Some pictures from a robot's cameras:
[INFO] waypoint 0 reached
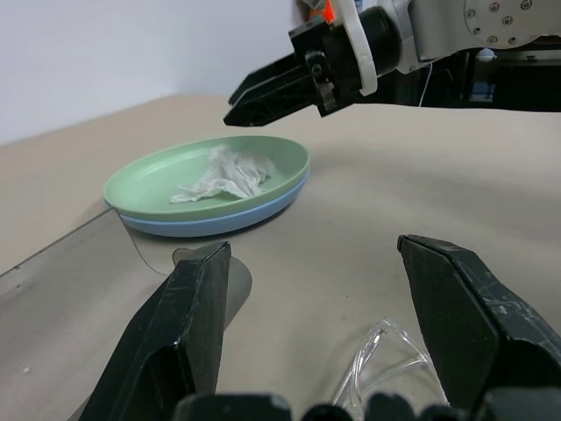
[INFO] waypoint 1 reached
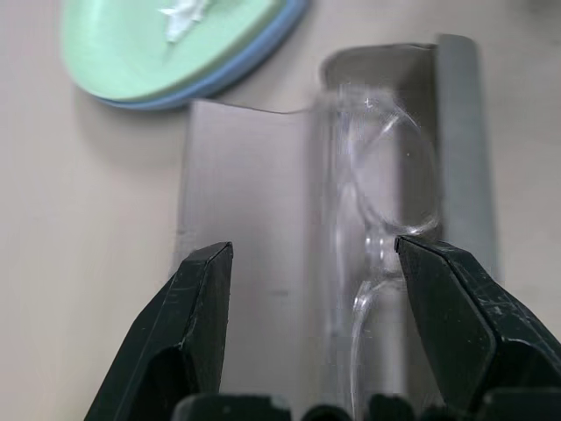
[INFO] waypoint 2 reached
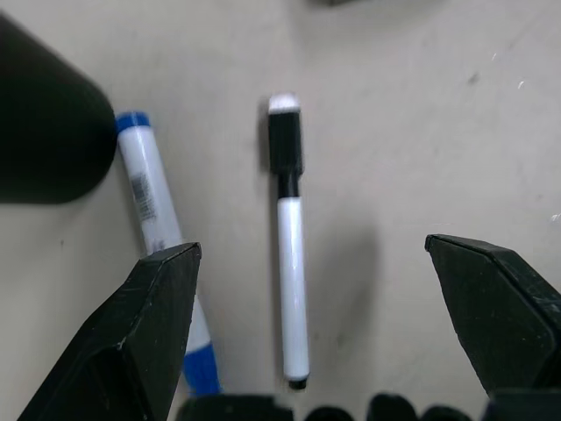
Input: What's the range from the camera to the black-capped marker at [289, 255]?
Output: 5.1 inches
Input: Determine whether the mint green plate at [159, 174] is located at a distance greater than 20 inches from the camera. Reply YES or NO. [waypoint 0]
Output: NO
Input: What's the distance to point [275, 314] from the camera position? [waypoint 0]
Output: 8.0 inches
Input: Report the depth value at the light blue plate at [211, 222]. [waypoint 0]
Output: 10.5 inches
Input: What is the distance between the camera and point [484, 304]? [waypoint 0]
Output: 2.5 inches
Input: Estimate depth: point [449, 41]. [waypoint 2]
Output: 5.3 inches
